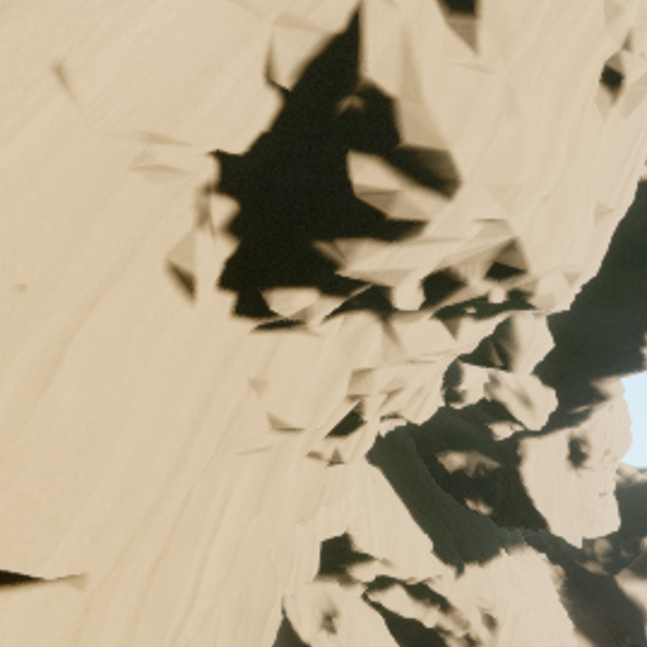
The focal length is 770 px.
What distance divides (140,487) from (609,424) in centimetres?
5271

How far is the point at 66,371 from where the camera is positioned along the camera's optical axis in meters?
10.0

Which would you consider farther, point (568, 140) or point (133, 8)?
point (568, 140)

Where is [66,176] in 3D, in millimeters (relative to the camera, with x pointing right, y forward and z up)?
(-2714, 8755, 1655)

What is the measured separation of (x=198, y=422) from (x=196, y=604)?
8.13ft

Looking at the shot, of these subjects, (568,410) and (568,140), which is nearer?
(568,140)

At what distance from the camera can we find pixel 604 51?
1459 centimetres

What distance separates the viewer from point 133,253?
10.5 meters

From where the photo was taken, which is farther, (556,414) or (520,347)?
(556,414)

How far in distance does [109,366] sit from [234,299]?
6.95ft

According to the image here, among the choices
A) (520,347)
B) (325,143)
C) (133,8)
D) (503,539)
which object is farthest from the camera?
(503,539)

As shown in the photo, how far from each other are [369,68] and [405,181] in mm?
1799

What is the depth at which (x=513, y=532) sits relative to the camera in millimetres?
72230

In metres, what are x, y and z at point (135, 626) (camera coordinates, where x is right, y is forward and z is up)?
(-2.20, 11.36, -3.63)

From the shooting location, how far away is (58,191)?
8736 mm

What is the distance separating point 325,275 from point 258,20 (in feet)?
13.7

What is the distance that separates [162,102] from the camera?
9255 mm

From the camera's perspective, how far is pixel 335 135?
11.2 metres

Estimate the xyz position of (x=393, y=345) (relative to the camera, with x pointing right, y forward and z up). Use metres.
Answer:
(1.37, 14.59, -0.32)

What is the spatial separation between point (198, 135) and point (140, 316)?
2.51 meters

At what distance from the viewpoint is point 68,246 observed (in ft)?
30.4

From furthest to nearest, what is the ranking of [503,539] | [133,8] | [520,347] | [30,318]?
[503,539]
[520,347]
[30,318]
[133,8]

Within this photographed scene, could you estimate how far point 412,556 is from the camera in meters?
45.0
